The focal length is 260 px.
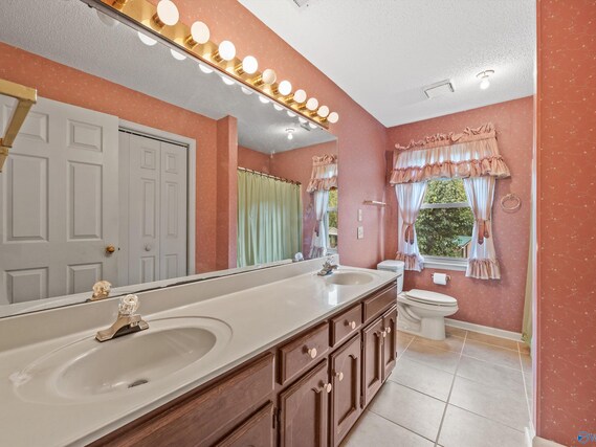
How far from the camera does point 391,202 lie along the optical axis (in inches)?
133

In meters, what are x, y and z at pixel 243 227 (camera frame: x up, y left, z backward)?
(-0.02, 0.32, -1.45)

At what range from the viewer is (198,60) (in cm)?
120

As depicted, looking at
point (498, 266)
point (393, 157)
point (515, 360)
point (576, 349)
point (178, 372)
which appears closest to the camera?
point (178, 372)

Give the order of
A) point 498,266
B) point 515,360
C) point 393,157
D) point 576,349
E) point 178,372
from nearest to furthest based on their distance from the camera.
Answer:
1. point 178,372
2. point 576,349
3. point 515,360
4. point 498,266
5. point 393,157

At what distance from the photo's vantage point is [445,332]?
2835 mm

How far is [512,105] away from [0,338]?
392cm

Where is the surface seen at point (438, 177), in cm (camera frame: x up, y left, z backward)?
(52, -157, -298)

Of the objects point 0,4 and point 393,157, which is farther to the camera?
point 393,157

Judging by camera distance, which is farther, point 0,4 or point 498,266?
point 498,266

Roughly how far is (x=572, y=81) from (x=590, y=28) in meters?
0.22

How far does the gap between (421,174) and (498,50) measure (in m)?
1.30

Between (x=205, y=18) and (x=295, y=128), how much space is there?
2.58ft

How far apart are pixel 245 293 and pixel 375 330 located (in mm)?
835

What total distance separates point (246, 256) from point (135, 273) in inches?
23.2

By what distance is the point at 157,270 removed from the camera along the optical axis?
1.06 metres

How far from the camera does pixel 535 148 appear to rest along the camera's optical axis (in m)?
1.30

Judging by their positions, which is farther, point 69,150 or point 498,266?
point 498,266

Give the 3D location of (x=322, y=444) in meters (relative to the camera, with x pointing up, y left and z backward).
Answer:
(-0.96, -0.10, -1.12)

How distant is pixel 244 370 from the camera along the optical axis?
2.45 ft

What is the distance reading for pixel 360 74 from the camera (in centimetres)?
221

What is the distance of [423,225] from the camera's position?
10.7 ft

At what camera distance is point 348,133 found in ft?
8.22
